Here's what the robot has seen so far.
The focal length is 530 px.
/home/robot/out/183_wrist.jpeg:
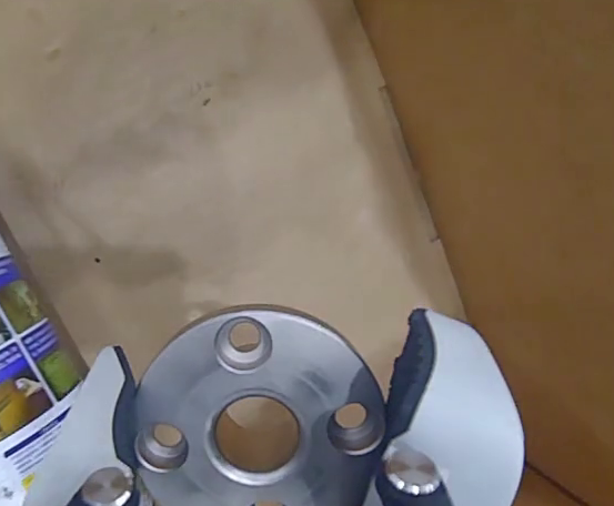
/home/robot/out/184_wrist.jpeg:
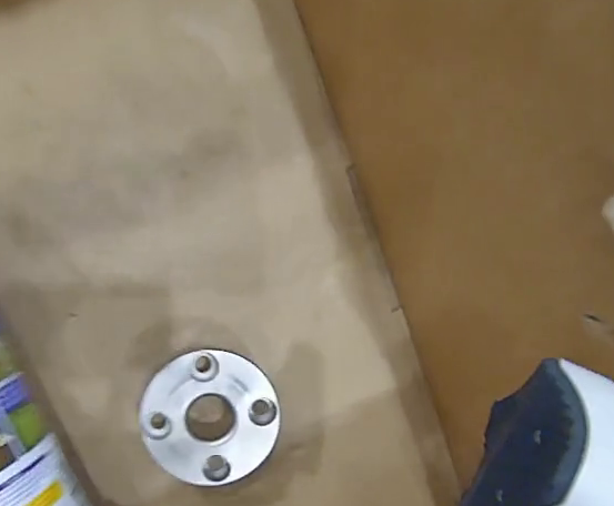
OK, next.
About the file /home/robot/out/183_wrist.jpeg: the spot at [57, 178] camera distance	20.0 centimetres
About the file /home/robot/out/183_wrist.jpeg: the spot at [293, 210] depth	22.0 centimetres
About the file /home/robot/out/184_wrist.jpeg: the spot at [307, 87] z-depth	23.0 centimetres
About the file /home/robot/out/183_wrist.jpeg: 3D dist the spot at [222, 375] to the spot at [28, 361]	8.7 centimetres
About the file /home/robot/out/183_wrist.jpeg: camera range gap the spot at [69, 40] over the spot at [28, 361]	4.5 centimetres
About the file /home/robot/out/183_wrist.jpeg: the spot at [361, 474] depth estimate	10.2 centimetres
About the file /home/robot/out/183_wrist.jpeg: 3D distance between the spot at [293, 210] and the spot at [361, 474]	13.4 centimetres
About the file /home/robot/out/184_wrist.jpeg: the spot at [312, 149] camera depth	23.1 centimetres
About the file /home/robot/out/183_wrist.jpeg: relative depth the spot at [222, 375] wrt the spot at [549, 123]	-4.9 centimetres
